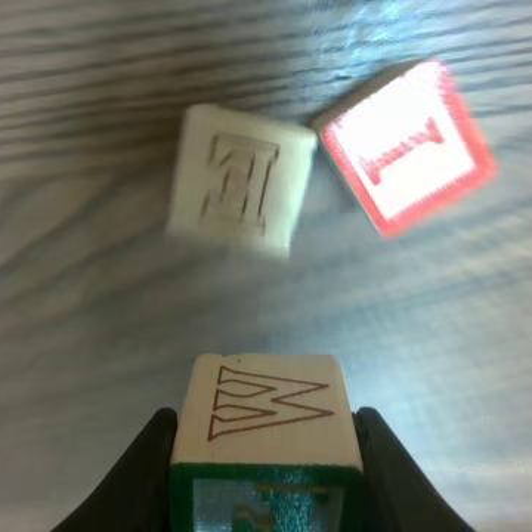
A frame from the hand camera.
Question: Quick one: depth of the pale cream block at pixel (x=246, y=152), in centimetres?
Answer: 11.1 cm

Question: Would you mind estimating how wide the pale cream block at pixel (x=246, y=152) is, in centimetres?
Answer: 3.0 cm

